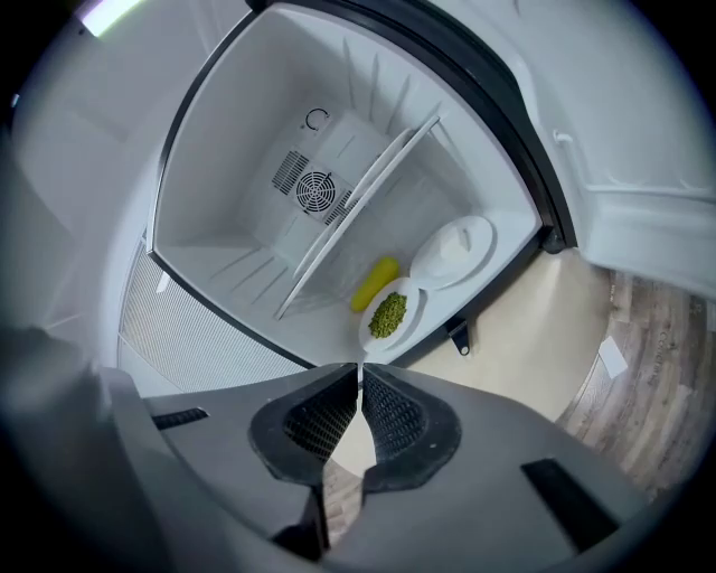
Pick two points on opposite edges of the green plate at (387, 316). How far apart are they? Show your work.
Actual size: about 14.8 cm
Edges: (364, 348), (413, 282)
Size in pixels = sqrt((413 - 364)^2 + (348 - 282)^2) = 82 px
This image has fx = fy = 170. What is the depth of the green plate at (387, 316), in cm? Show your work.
Depth = focal length * actual size / size in pixels = 170 * 14.8 / 82 = 30.7 cm
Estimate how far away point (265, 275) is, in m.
0.313
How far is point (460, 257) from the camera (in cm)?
22.3
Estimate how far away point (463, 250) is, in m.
0.217
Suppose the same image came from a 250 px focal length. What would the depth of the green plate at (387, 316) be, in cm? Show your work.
Depth = focal length * actual size / size in pixels = 250 * 14.8 / 82 = 45.1 cm
